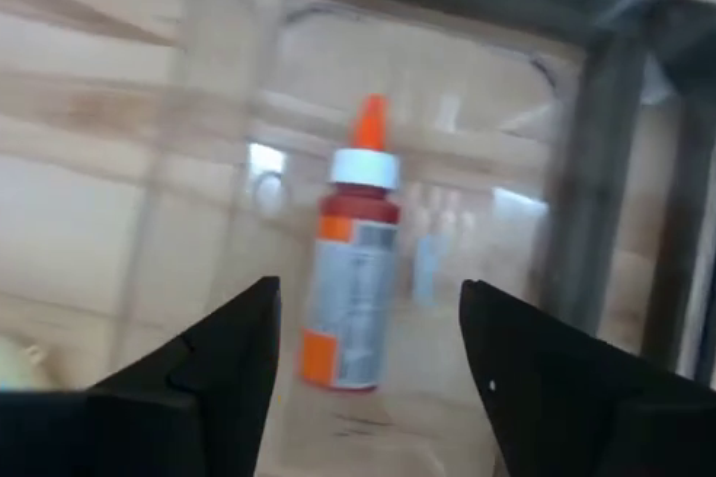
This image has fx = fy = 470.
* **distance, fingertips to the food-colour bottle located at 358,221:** 0.076 m.
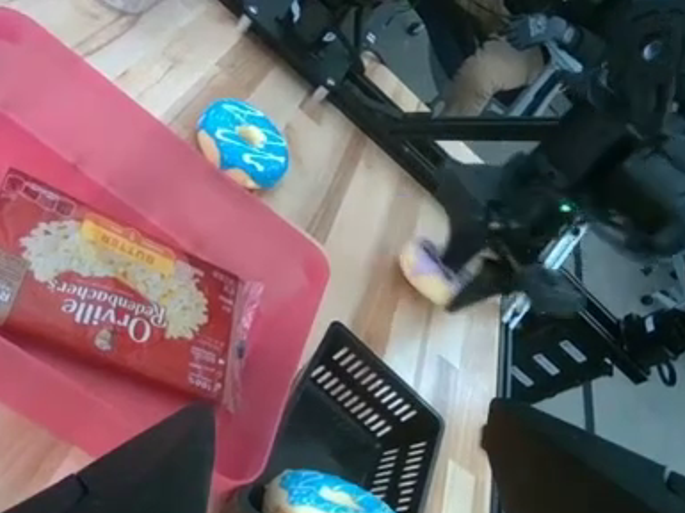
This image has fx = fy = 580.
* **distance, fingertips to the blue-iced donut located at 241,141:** 0.402 m.
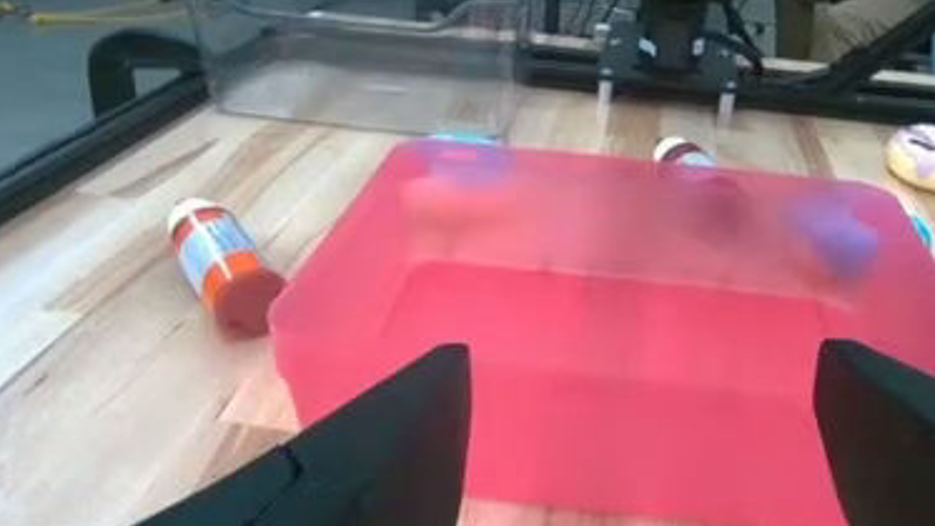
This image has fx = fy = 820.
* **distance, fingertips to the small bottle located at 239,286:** 0.297 m.
